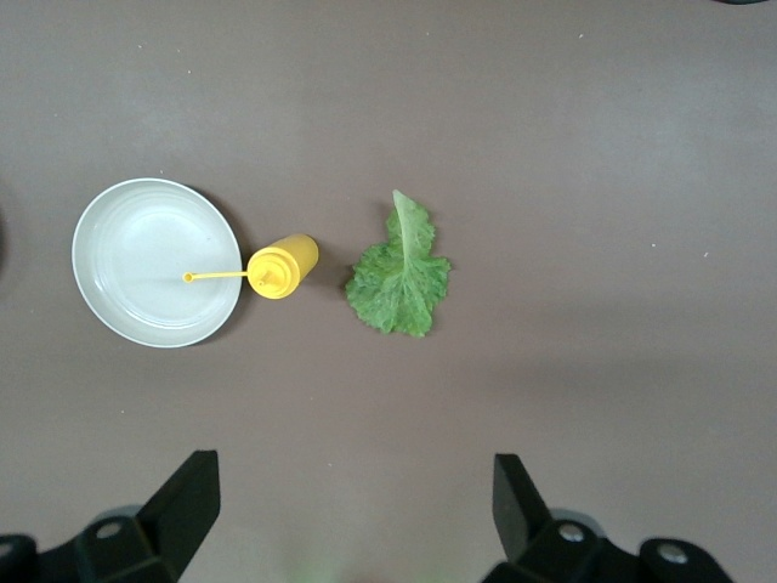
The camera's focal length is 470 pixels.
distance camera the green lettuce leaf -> 55.0 cm
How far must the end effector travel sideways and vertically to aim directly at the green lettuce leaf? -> Right 1.9 cm and up 1.8 cm
